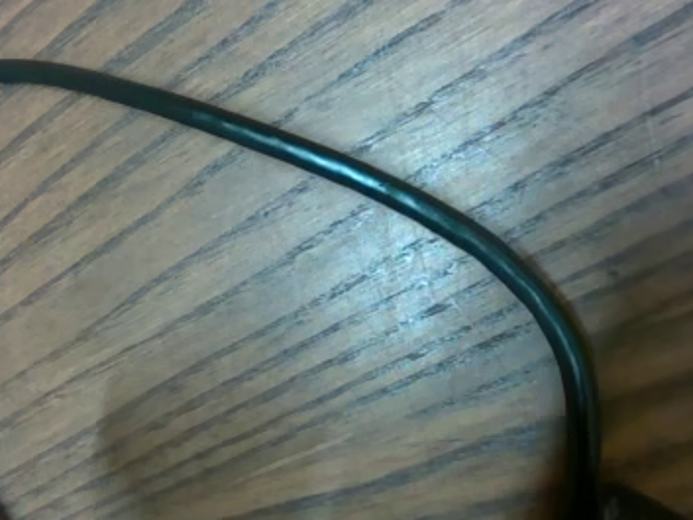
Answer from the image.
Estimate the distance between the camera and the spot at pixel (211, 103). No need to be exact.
It's 5 inches away.
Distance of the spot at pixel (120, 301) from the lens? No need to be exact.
Roughly 5 inches.
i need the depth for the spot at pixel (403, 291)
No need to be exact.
4 inches.
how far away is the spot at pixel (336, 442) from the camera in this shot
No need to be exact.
Depth: 4 inches.
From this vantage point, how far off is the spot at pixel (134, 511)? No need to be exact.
Approximately 5 inches.
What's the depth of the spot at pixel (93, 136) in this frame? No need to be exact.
Around 5 inches.
